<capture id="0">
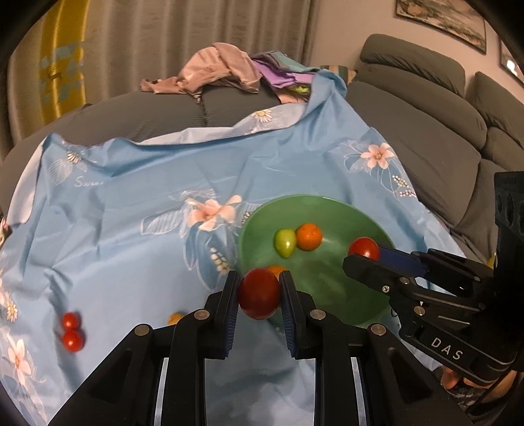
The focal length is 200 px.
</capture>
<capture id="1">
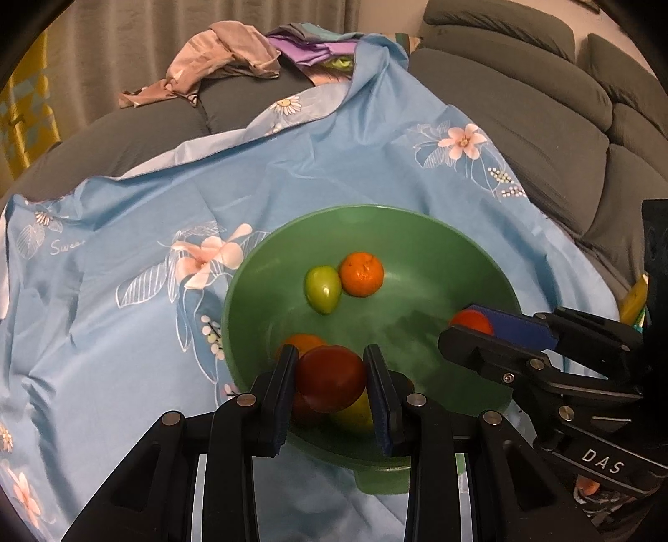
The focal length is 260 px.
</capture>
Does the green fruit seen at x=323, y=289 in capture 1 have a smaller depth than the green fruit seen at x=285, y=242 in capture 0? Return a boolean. True
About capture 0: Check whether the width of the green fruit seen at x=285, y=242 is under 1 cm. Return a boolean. False
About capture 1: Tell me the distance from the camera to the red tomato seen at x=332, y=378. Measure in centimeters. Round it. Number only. 10
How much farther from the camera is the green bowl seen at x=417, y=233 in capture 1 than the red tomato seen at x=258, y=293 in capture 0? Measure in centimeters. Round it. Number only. 12
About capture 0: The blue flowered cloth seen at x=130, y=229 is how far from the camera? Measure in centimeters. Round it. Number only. 27
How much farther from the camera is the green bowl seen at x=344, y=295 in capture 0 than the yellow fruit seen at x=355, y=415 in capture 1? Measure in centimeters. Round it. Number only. 11
